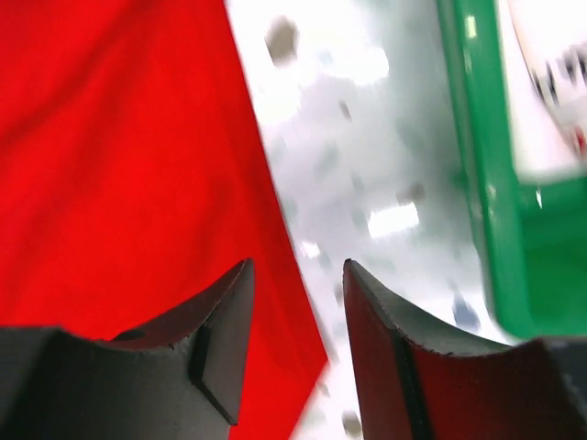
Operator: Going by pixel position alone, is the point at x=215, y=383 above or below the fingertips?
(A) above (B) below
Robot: (B) below
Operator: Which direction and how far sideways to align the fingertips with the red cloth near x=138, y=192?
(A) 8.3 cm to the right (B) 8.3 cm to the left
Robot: (B) 8.3 cm to the left
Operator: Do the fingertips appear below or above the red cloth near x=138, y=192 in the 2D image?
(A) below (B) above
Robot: (A) below
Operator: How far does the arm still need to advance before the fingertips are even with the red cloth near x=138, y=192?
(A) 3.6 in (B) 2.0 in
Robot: (B) 2.0 in
